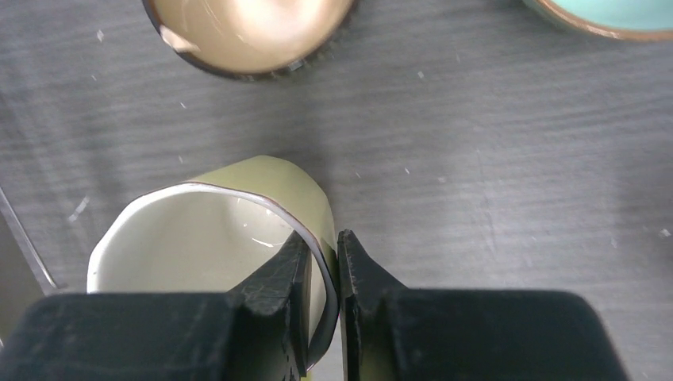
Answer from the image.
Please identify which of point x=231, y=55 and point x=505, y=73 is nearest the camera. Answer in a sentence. Measured from the camera, the closer of point x=231, y=55 and point x=505, y=73 is point x=231, y=55.
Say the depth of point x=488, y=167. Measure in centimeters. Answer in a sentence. Point x=488, y=167 is at a depth of 20.4 cm.
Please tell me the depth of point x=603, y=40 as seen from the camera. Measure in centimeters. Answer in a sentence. Point x=603, y=40 sits 18.7 cm from the camera.
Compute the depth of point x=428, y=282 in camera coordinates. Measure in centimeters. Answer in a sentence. The picture puts point x=428, y=282 at a depth of 21.7 cm.
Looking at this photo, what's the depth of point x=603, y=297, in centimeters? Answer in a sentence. Along the camera's viewing axis, point x=603, y=297 is 20.2 cm out.
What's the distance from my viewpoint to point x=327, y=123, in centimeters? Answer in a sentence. From where the picture was taken, point x=327, y=123 is about 21.5 cm away.
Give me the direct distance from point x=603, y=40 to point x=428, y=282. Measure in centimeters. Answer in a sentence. The real-world distance between point x=603, y=40 and point x=428, y=282 is approximately 16.8 cm.
